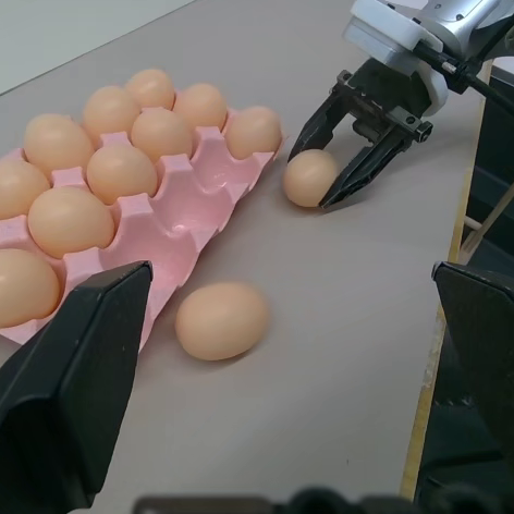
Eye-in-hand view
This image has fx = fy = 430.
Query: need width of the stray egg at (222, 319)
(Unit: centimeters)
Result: Roughly 5 cm.
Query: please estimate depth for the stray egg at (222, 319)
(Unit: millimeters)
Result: Roughly 197 mm.
